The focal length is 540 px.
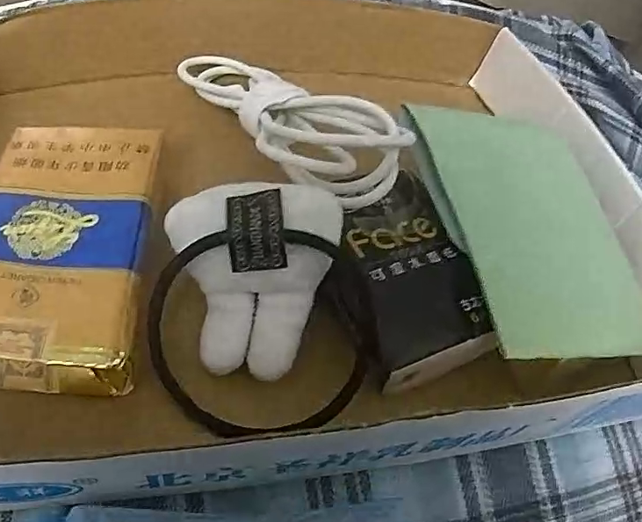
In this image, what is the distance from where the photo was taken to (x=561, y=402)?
109 millimetres

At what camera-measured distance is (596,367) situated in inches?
6.30

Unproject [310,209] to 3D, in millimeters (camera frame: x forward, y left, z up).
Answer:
(135, 2, 13)

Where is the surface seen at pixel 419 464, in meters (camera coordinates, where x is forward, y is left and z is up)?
(0.135, -0.027, -0.053)

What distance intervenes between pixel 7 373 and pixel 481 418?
110 mm

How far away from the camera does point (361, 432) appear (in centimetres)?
9.5

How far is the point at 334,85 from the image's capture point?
0.235 m

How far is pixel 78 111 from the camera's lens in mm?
196

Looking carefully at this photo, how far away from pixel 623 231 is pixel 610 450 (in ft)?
0.257

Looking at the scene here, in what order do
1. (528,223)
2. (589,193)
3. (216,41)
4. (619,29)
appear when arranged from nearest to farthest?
(528,223) < (589,193) < (216,41) < (619,29)

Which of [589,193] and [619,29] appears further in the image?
[619,29]

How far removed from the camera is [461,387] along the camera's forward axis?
148mm

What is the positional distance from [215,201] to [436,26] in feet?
0.521

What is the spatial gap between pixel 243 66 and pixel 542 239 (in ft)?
0.433

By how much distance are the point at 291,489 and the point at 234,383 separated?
0.100ft

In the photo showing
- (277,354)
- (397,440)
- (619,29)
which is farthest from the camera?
(619,29)

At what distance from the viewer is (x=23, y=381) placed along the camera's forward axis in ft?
0.381

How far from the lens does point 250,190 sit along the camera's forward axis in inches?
5.36

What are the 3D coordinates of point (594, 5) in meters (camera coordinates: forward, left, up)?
(1.357, -0.833, 0.817)

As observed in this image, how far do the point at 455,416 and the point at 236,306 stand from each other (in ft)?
0.203

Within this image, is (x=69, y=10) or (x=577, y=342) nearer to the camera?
(x=577, y=342)

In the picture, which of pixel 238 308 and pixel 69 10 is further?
pixel 69 10

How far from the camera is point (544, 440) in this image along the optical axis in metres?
0.149
